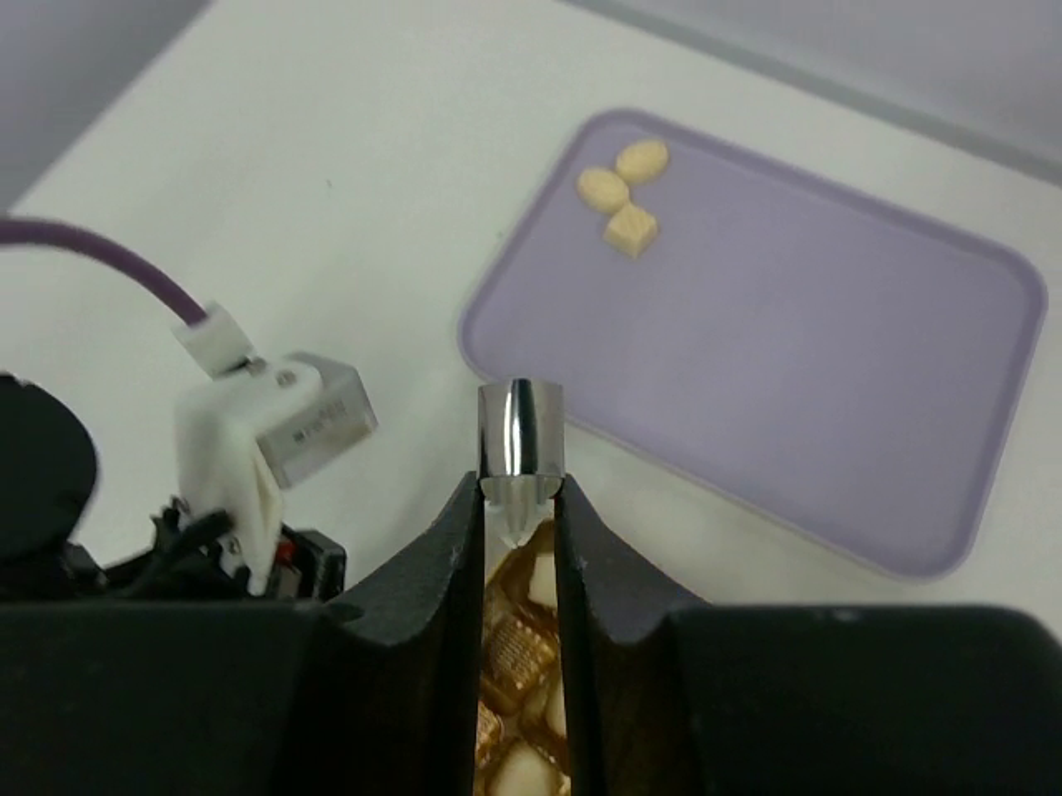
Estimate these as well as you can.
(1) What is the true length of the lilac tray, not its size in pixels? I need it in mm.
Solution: Somewhere around 312 mm.
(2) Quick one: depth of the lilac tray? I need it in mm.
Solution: It's 388 mm away.
